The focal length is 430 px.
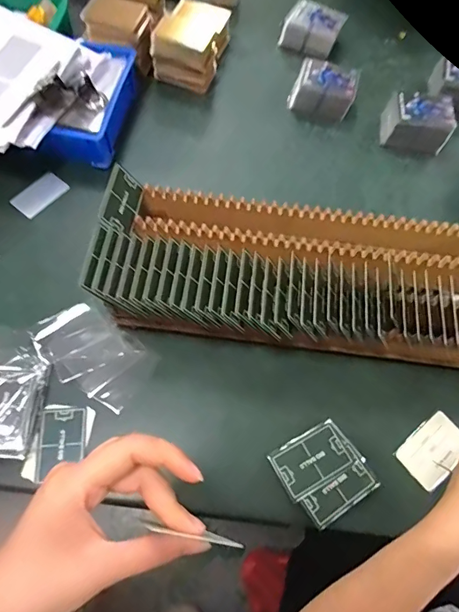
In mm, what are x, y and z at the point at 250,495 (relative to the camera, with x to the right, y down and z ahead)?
(23, 212, 478)

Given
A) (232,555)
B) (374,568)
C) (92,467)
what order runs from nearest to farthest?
(92,467)
(374,568)
(232,555)

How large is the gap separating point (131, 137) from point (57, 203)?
0.528ft

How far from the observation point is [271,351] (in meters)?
0.55

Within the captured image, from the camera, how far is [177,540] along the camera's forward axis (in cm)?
24.1

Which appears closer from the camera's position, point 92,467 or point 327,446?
point 92,467

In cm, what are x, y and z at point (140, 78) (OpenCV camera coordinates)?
(-14.8, -37.8, 71.6)

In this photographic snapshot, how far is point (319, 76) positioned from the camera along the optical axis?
0.69 metres

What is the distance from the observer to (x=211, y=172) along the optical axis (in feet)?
2.15

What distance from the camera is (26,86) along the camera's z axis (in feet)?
1.99

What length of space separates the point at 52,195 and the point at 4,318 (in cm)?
19.0

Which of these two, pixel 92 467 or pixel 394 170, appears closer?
pixel 92 467

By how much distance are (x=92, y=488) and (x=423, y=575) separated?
11.18 inches

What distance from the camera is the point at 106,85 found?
66.2 cm

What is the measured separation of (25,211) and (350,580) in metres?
0.60

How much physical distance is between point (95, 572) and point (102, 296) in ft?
0.91

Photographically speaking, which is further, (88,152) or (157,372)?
(88,152)

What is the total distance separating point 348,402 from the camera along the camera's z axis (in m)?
0.53

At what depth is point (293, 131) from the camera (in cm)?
70.5

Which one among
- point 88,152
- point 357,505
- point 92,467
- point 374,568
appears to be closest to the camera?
point 92,467

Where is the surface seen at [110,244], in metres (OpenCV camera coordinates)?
(-0.131, -0.068, 0.474)

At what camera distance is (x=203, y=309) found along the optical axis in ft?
1.50

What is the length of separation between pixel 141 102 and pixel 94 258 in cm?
38.7
